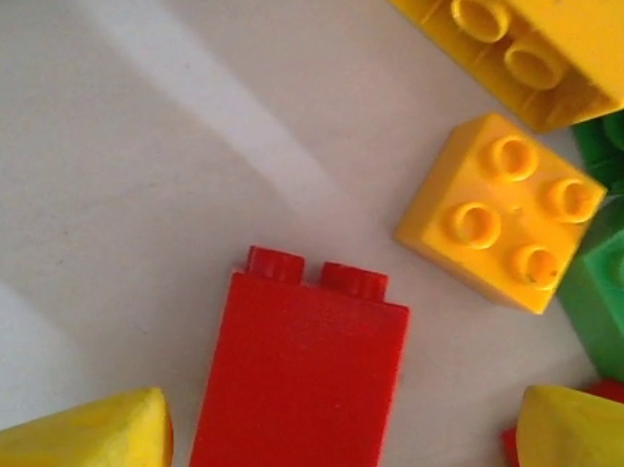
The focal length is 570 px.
the surface at (300, 33) z distance from camera (centimeters) ... 12.7
the surface at (541, 381) compared to the surface at (213, 421), nearer ... surface at (213, 421)
depth order the red brick at (296, 404) vs the surface at (101, 13) - farther ... surface at (101, 13)
lens-to-surface at (2, 327) distance (centimeters) ... 11.7
the red brick at (296, 404) distance from the surface at (101, 13) (centimeters) ... 9.0
direct distance the surface at (541, 381)–the surface at (2, 327) (centimeters) ... 12.1
